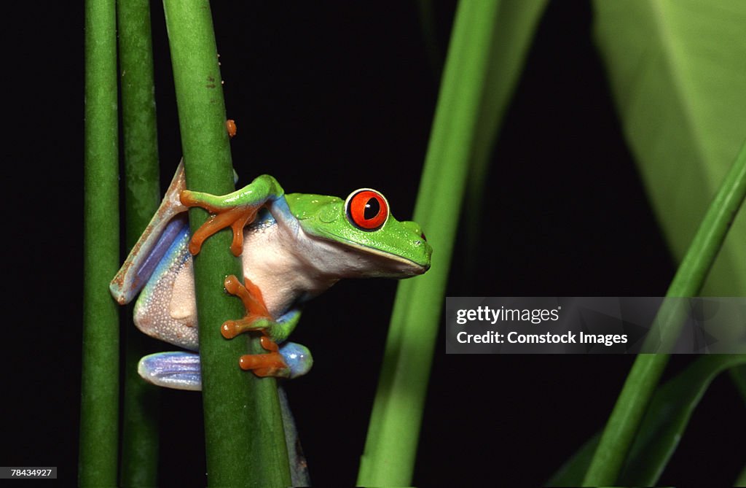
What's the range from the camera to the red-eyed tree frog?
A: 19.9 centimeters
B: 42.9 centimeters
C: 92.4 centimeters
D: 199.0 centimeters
A
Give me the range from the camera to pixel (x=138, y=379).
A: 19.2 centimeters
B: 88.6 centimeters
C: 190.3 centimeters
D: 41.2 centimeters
A
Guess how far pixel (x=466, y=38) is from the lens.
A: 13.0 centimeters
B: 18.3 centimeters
B
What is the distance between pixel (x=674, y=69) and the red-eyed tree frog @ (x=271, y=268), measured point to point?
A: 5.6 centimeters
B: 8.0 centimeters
B
